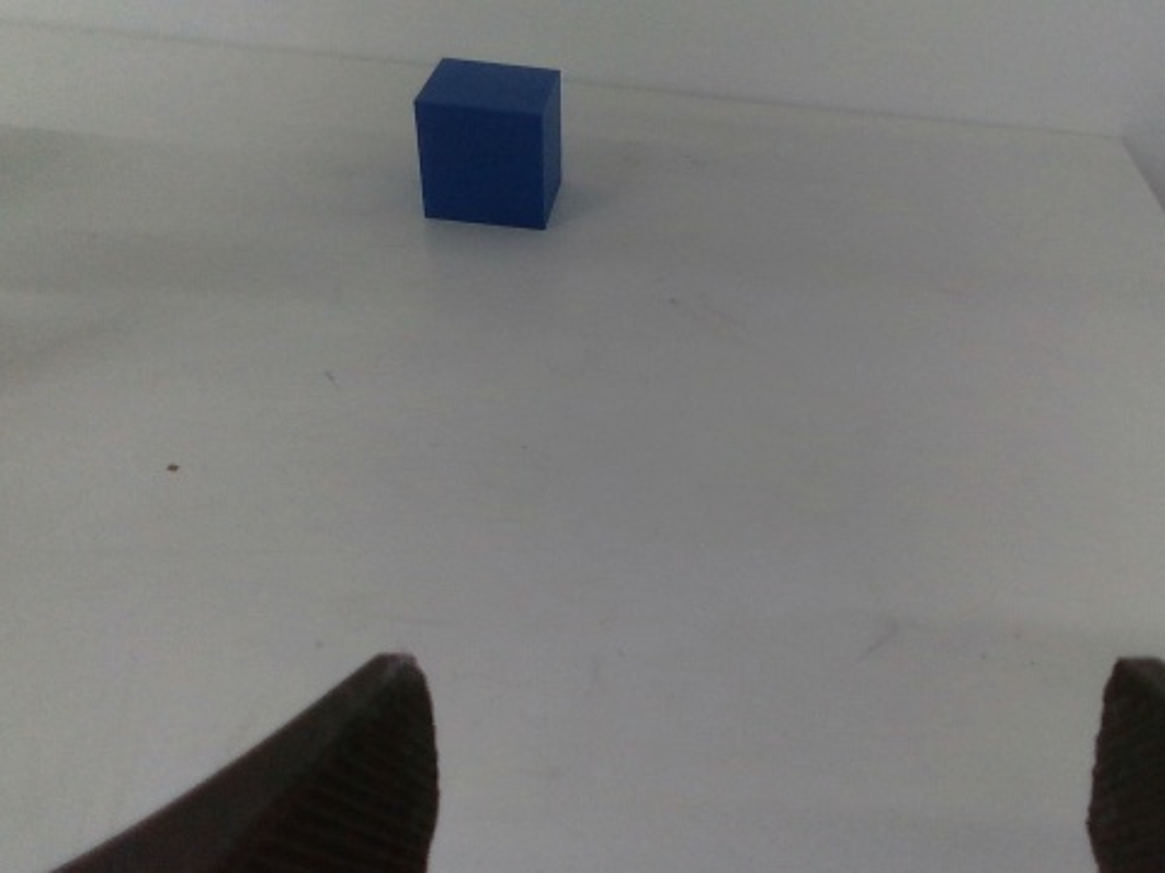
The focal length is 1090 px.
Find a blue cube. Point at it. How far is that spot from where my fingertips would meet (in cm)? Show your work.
Where the fingertips would meet: at (765, 737), depth ~ 11.9 cm
Blue cube: at (489, 105), depth ~ 44.1 cm
Forward = object depth - fingertip depth = 44.1 - 11.9 = 32.2 cm
Right of the fingertips ~ -9.1 cm
Down from the fingertips ~ -16.7 cm
Straight-line distance = sqrt(forward**2 + right**2 + down**2) = sqrt(32.2**2 + (-9.1)**2 + (-16.7)**2) = 37.4 cm
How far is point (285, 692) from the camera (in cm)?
27.5
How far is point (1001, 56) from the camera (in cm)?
59.1
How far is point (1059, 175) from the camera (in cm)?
57.9
